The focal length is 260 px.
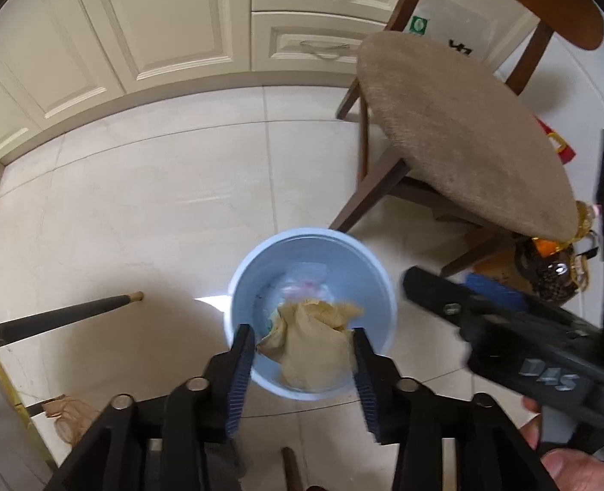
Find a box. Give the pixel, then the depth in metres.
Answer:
(502, 268), 0.608 metres

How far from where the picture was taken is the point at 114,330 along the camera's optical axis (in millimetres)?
568

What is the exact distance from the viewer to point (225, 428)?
0.206ft

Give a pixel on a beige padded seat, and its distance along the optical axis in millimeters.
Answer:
(462, 138), 279 millimeters

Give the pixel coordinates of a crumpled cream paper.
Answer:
[312,344]

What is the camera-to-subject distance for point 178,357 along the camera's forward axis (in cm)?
58.1

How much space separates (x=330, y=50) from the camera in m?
0.635

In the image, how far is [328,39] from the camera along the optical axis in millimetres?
591

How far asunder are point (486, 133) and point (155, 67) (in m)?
0.814

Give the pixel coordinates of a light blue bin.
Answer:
(367, 262)

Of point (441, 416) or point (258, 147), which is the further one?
point (258, 147)

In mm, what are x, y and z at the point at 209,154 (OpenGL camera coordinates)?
(-258, 257, -701)

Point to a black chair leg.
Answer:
[71, 310]

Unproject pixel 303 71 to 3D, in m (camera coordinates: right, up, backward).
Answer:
(0.004, 0.539, -0.716)

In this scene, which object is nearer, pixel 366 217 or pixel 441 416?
pixel 441 416

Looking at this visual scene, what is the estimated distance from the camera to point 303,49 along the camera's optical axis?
0.623 meters

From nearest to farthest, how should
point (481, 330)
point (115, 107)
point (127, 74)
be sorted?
point (481, 330) < point (127, 74) < point (115, 107)

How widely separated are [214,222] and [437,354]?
0.720 metres

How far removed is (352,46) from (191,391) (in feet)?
2.773

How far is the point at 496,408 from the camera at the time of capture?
57 millimetres

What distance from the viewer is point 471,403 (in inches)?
2.47

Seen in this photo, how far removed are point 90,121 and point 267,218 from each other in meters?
0.768
